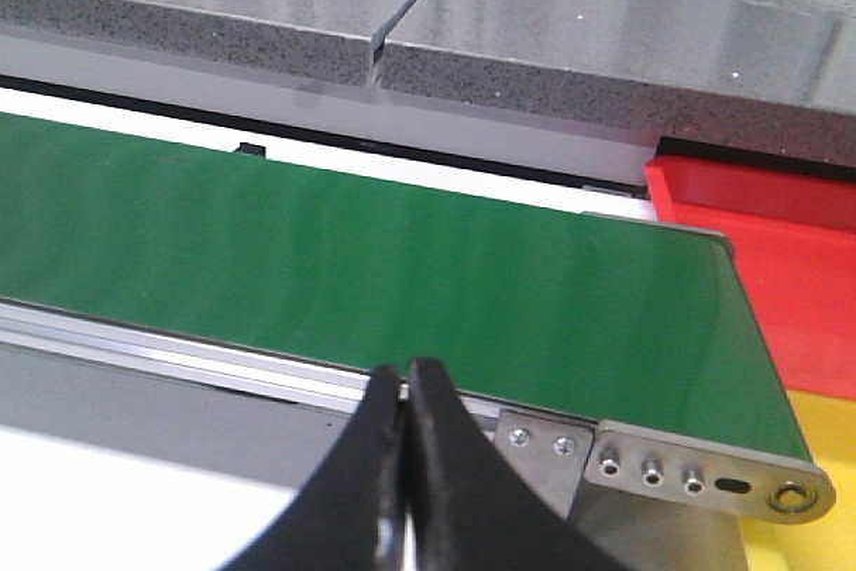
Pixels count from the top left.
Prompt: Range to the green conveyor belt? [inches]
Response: The depth is 11.6 inches.

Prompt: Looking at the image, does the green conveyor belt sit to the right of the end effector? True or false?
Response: true

